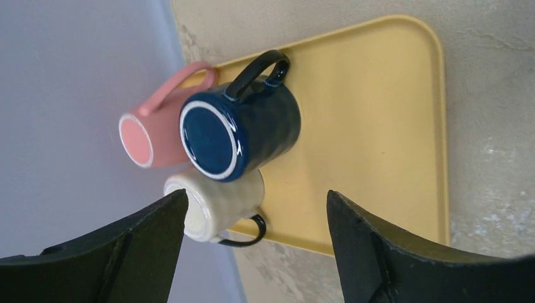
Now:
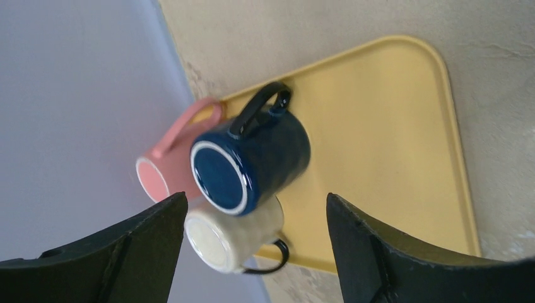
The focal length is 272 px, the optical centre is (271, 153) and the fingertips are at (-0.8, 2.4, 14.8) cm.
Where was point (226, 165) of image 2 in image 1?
[219, 127]
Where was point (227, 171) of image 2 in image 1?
[218, 134]
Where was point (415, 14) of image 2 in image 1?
out of view
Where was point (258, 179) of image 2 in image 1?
[250, 145]
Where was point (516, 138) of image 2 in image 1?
[496, 126]
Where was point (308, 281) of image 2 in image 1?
[281, 258]
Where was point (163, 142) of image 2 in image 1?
[151, 100]
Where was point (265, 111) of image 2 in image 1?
[260, 81]
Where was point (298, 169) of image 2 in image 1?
[287, 143]
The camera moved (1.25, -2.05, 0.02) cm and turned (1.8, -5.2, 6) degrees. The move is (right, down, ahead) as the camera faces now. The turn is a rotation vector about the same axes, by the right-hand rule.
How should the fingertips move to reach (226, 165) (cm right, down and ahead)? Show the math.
Same point in image 1: (219, 127)
Lens distortion: small
Corrected for the turn = (219, 127) rotated by (-1.8, 5.2, -6) degrees = (242, 140)
Shift in y = 140 - 165 = -25 px
Pixels from centre = 140 - 153 = -13 px
Depth = (focal length × move down - pixels from centre × move ahead) / shift = (272 × (-2.05) - (-13) × 0.02) / (-25) = (-557.6 - (-0.26)) / (-25) = -557.34 / (-25) = 22.3 cm
Right of the camera = (x - centre x) × depth / focal length = (226 - 271) × 22.3 / 272 = -3.7 cm
Down from the camera = (y - centre y) × depth / focal length = (165 - 153) × 22.3 / 272 = 1.0 cm
Offset = (right, down, depth) - fingertips = (-3.7, 1.0, 22.3) - (-0.8, 2.4, 14.8) = (-2.9, -1.4, 7.5) cm
Is that point where the fingertips would close? no
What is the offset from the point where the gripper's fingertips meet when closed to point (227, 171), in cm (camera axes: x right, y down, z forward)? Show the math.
Same point in image 1: (218, 134)
Lens distortion: small
Corrected for the turn = (218, 134) rotated by (-1.8, 5.2, -6) degrees = (242, 147)
Shift in y = 147 - 171 = -24 px
Pixels from centre = 147 - 153 = -6 px
Depth = (focal length × move down - pixels from centre × move ahead) / shift = (272 × (-2.05) - (-6) × 0.02) / (-24) = (-557.6 - (-0.12)) / (-24) = -557.48 / (-24) = 23.2 cm
Right of the camera = (x - centre x) × depth / focal length = (227 - 271) × 23.2 / 272 = -3.8 cm
Down from the camera = (y - centre y) × depth / focal length = (171 - 153) × 23.2 / 272 = 1.5 cm
Offset = (right, down, depth) - fingertips = (-3.8, 1.5, 23.2) - (-0.8, 2.4, 14.8) = (-3.0, -0.9, 8.4) cm
Is that point where the fingertips would close? no
